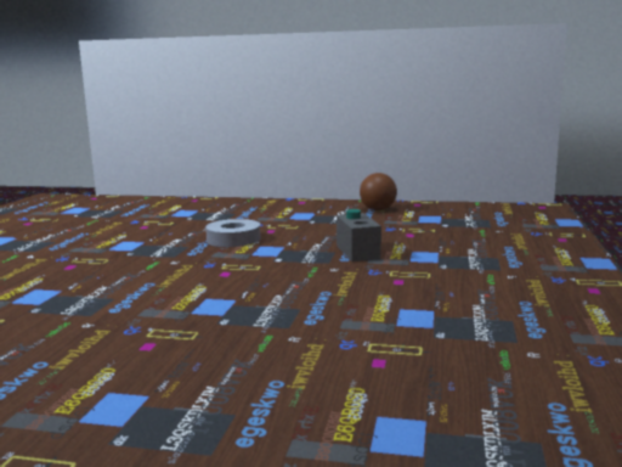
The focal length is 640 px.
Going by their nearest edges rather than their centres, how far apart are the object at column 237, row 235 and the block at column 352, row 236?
About 103 millimetres
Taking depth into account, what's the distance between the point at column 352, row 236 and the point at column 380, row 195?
About 237 millimetres
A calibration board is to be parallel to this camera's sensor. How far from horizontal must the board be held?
About 75 degrees
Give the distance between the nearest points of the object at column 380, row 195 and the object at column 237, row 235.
About 190 millimetres
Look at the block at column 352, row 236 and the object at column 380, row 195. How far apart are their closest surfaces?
About 162 millimetres
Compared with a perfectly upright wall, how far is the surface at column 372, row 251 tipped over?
About 0 degrees
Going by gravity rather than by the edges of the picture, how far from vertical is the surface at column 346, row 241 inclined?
About 0 degrees
